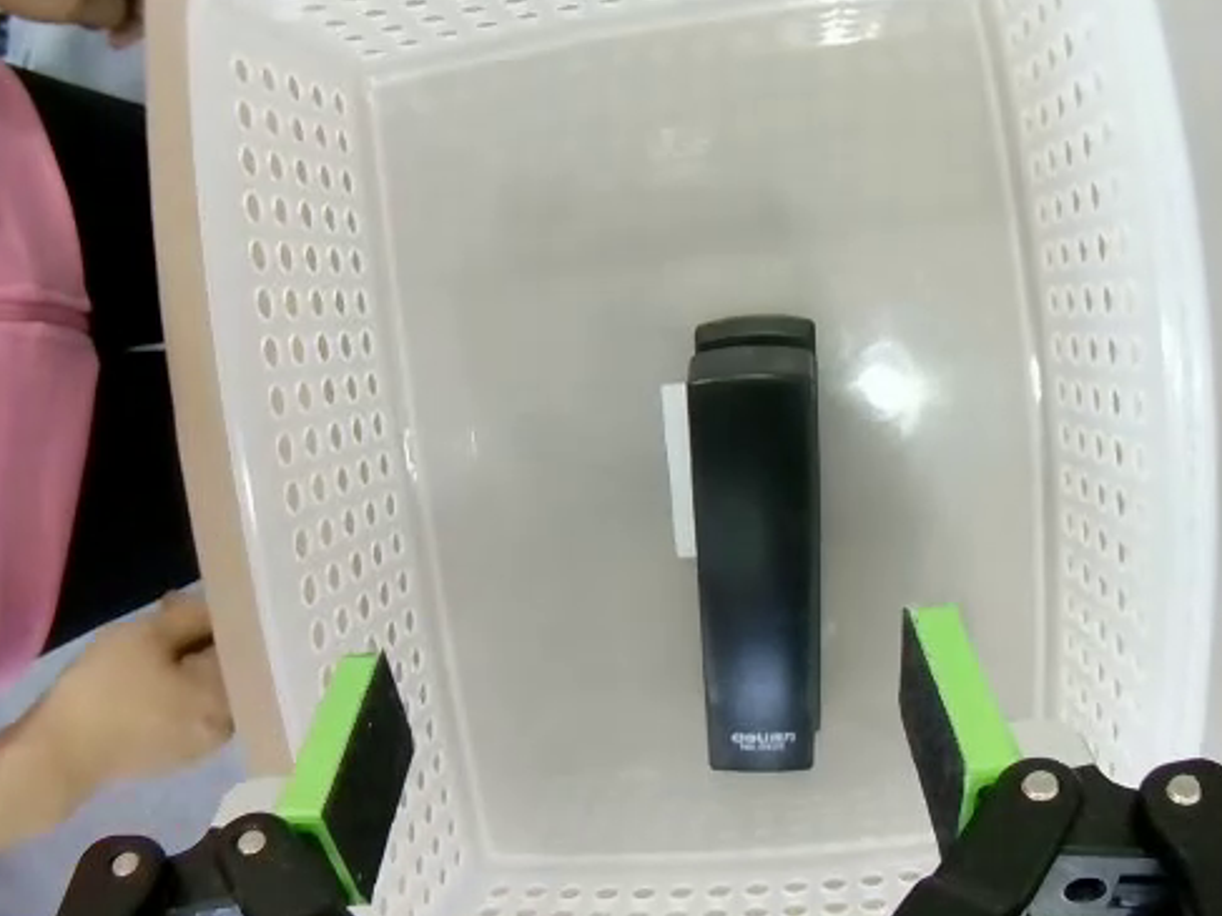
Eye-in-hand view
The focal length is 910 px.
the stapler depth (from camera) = 8.0 in
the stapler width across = 1.1 in
